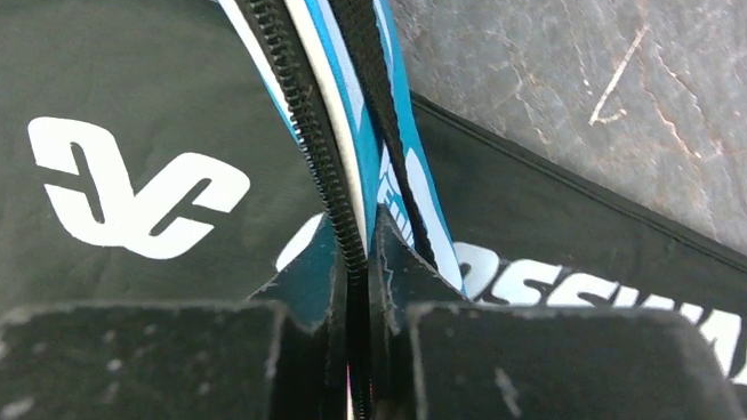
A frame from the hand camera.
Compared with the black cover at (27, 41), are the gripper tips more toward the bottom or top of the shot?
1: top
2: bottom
2
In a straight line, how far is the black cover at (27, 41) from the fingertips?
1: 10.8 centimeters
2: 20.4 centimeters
2
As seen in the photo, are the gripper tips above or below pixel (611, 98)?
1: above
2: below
2
